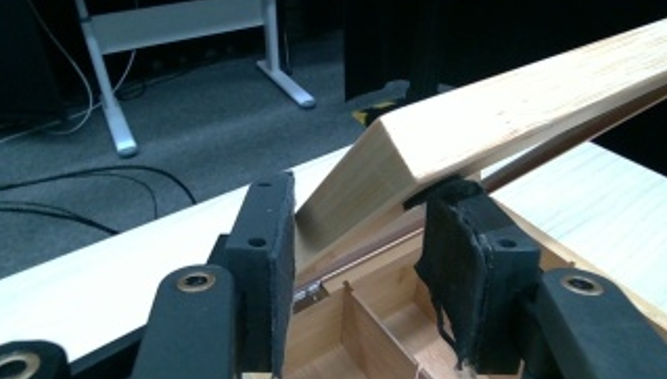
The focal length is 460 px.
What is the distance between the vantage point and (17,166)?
156.3 centimetres

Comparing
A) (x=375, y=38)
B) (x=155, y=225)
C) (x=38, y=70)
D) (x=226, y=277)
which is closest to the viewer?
(x=226, y=277)

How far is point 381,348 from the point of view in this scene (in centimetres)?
28.2

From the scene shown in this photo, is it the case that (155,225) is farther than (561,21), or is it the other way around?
(561,21)

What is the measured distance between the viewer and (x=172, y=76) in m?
2.177

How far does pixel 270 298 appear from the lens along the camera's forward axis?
0.257 feet

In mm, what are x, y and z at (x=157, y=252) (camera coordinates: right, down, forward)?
(-161, 57, 411)

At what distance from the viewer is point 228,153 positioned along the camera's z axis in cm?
165.8

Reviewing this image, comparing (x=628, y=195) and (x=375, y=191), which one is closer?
(x=375, y=191)

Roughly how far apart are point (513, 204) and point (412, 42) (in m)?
1.433

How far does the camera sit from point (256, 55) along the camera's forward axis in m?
2.410

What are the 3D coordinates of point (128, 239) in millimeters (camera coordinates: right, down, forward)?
(-193, 47, 421)

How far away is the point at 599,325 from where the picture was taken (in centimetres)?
6.2

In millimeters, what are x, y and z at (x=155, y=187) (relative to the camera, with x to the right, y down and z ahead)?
(-589, -7, 1488)

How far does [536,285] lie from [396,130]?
0.035 meters

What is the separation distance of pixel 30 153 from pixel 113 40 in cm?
52.9

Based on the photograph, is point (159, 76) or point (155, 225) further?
point (159, 76)

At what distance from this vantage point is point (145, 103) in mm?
1954

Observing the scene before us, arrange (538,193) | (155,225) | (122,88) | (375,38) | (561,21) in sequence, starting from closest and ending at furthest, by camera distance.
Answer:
(155,225) < (538,193) < (561,21) < (375,38) < (122,88)

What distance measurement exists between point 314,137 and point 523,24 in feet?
2.707

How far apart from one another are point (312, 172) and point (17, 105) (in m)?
1.619

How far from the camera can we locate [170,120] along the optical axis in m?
1.849
